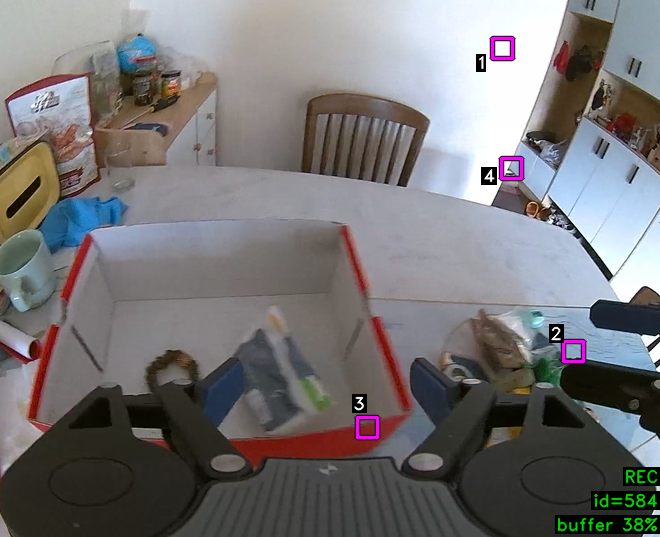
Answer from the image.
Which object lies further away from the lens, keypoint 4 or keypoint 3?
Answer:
keypoint 4
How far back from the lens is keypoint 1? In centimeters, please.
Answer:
99.8 cm
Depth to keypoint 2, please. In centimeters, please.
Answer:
42.7 cm
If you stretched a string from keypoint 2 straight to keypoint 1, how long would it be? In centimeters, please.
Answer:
119.9 cm
